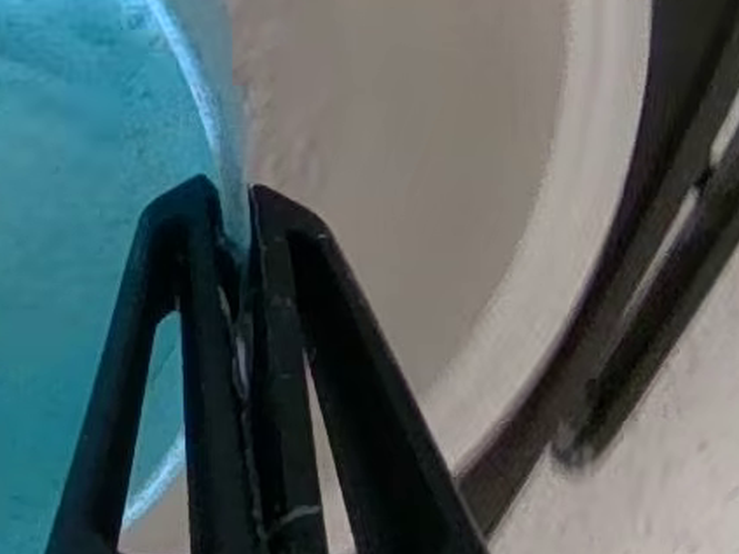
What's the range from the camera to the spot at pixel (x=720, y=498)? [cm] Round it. That's 41 cm.
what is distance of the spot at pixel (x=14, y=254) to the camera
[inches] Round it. The camera is 7 in from the spot at pixel (x=14, y=254).
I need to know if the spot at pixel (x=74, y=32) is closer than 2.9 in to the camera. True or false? false
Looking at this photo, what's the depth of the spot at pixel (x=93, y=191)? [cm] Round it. 17 cm from the camera.
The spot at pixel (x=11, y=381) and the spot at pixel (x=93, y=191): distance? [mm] Best guess: 33 mm.
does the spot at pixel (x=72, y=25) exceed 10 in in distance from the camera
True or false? false
